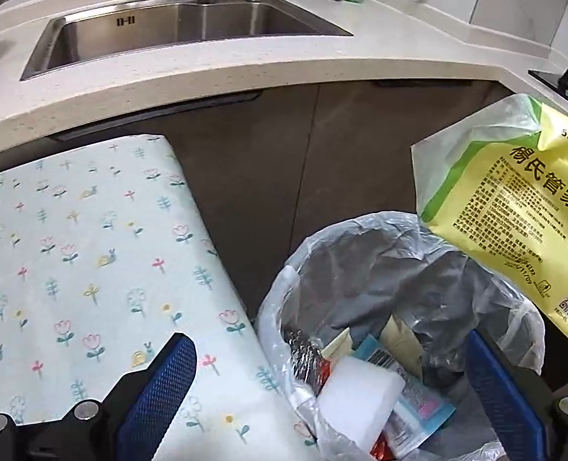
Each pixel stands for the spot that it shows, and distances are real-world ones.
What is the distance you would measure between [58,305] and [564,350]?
1093 mm

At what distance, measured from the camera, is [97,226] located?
12.32 inches

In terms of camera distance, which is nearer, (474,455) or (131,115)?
(474,455)

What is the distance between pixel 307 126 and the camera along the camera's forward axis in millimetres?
588

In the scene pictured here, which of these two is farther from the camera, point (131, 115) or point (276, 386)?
point (131, 115)

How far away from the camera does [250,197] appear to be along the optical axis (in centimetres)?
64.3

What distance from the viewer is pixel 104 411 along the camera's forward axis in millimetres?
73

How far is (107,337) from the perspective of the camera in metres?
0.241

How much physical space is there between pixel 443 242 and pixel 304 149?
1.150 feet

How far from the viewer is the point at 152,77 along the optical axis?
0.395 m

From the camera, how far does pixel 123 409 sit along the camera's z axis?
75mm

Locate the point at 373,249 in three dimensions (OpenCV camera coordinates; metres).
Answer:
(0.092, 0.020, 0.364)

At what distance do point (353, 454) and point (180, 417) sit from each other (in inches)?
4.53

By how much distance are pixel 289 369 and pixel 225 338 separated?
0.169 ft

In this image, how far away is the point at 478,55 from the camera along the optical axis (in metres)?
0.703

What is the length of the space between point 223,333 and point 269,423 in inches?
2.90

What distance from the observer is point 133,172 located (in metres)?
0.370

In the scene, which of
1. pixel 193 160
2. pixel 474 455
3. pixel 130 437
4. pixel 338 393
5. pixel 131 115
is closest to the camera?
pixel 130 437

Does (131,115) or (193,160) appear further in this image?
(193,160)

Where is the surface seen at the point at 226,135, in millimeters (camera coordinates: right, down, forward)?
(-87, -141, 525)

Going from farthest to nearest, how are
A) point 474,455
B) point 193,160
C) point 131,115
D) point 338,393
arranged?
point 193,160
point 131,115
point 338,393
point 474,455

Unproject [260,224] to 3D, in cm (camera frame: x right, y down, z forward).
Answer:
(-4.6, -1.2, 71.1)

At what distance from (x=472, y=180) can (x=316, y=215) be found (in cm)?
62.8
